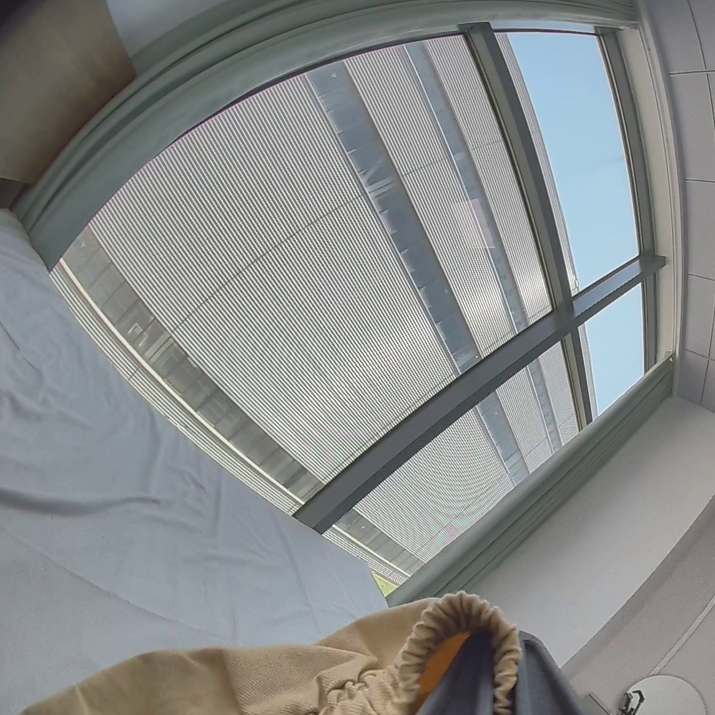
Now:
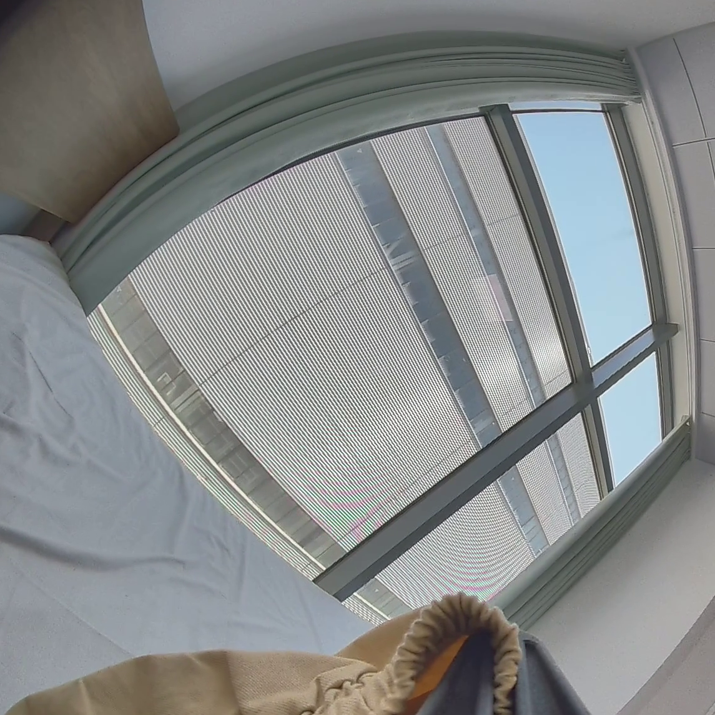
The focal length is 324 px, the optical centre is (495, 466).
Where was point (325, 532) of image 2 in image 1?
[307, 472]
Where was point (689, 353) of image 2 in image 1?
[676, 287]
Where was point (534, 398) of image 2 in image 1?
[517, 327]
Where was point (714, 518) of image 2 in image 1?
[691, 455]
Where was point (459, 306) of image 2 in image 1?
[432, 228]
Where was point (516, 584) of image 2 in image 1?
[495, 512]
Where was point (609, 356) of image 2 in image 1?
[592, 284]
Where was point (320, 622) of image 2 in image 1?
[298, 552]
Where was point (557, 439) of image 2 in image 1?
[539, 367]
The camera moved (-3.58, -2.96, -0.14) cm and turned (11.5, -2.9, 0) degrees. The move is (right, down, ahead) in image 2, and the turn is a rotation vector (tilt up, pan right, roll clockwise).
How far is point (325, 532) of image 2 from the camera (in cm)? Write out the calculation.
Same point in image 1: (307, 472)
Lens distortion: too large to triangulate
Depth ≈ 125.4 cm
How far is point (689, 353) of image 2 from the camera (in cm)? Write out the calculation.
Same point in image 1: (676, 287)
Lens distortion: too large to triangulate
Depth ≈ 199.1 cm
